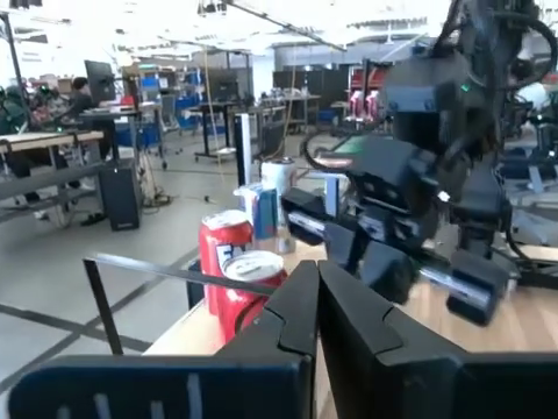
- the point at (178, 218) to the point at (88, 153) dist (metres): 1.10
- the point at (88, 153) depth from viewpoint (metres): 3.71
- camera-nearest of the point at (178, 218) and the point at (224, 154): point at (178, 218)
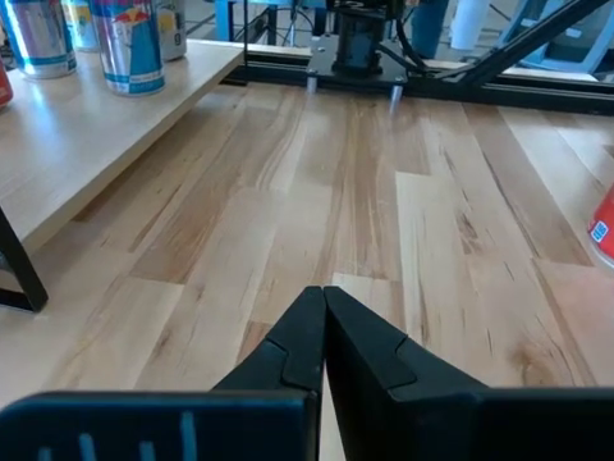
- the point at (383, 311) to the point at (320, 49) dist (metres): 0.47
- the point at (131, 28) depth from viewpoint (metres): 0.34
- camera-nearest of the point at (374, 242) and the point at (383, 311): point at (383, 311)
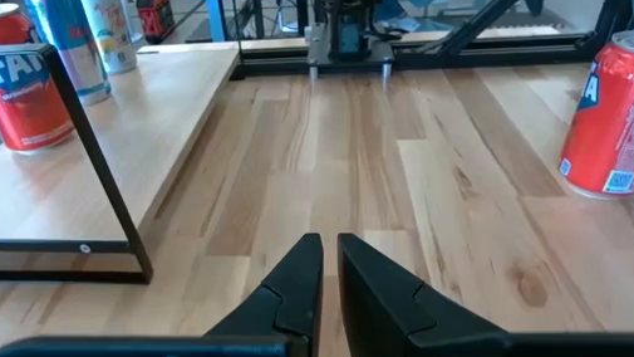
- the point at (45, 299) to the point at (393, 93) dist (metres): 0.45
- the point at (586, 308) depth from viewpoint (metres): 0.27
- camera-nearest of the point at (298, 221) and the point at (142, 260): point at (142, 260)
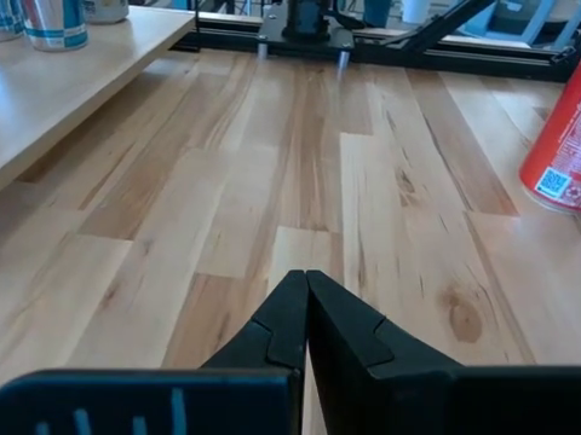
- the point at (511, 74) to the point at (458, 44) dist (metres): 0.09
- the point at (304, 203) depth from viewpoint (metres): 0.29
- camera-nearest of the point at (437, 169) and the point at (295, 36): point at (437, 169)
